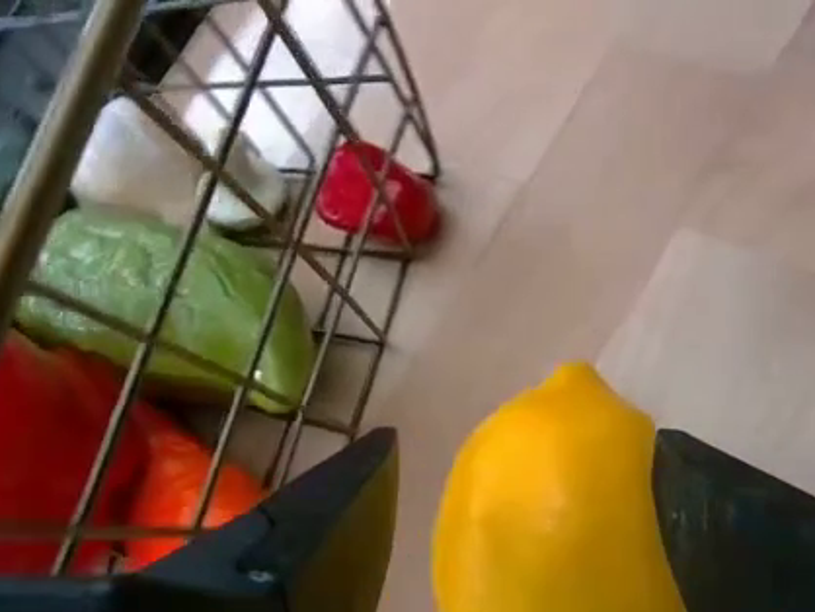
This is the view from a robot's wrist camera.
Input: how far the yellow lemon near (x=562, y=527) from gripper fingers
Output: 1.3 centimeters
